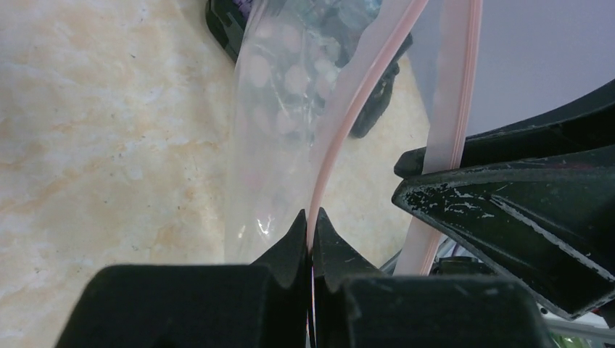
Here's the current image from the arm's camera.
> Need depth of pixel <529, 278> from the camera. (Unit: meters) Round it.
around 0.12 m
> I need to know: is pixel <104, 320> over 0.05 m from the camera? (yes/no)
no
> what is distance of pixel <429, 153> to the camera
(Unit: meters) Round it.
around 0.14 m
